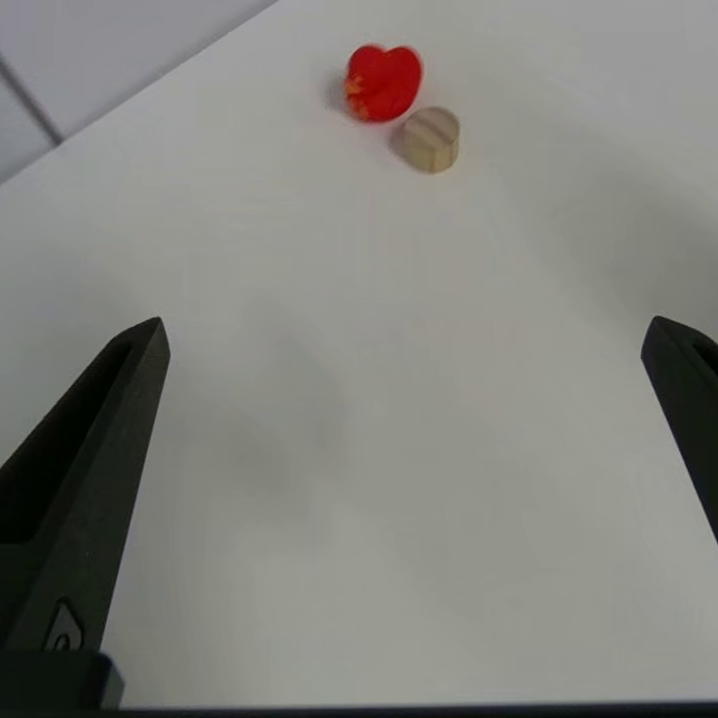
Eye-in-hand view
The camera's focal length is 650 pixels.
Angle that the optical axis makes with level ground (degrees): 66
